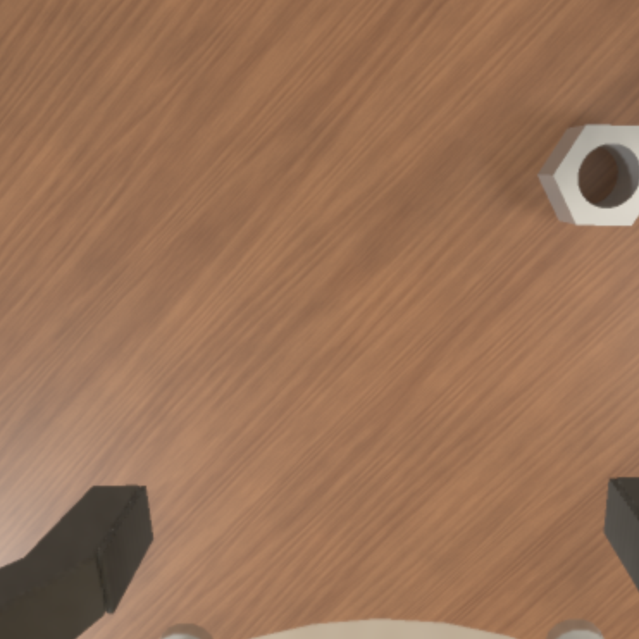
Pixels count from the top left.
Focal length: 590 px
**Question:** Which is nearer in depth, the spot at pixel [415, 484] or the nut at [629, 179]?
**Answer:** nut at [629, 179]

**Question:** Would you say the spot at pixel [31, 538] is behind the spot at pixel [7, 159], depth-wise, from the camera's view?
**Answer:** Yes

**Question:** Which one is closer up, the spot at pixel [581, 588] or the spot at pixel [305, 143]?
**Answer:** spot at pixel [305, 143]

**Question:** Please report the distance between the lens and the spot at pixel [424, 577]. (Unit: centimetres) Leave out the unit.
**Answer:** 24.5

